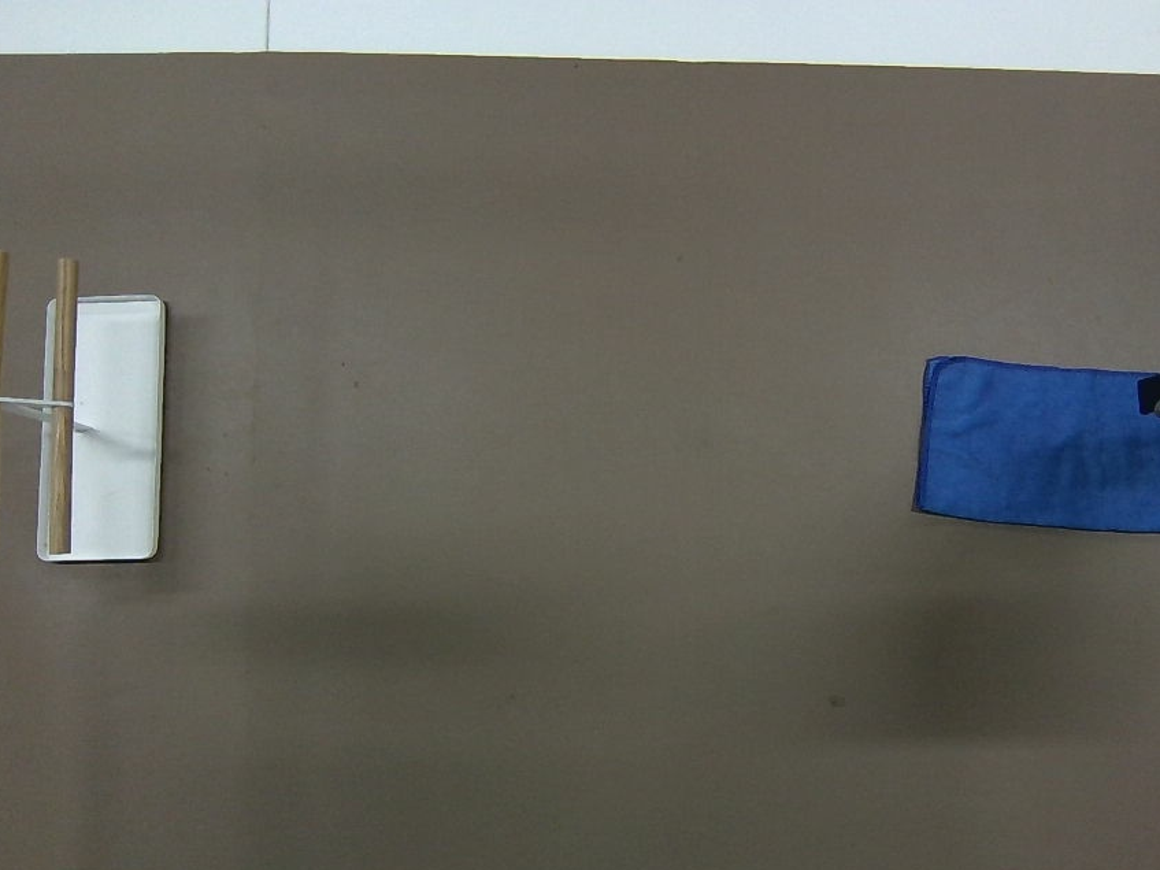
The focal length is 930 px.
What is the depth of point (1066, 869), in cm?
82.0
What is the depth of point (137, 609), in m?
0.837
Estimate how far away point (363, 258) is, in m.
0.874
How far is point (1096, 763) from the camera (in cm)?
83.3
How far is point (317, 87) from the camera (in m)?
0.881
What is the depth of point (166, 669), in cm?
83.1
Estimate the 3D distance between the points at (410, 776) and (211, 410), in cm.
37.8
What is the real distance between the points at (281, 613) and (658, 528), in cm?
34.7
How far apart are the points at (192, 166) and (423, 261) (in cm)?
23.6
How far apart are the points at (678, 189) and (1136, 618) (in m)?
0.575
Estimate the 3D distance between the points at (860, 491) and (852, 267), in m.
0.210
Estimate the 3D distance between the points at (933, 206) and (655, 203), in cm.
26.2
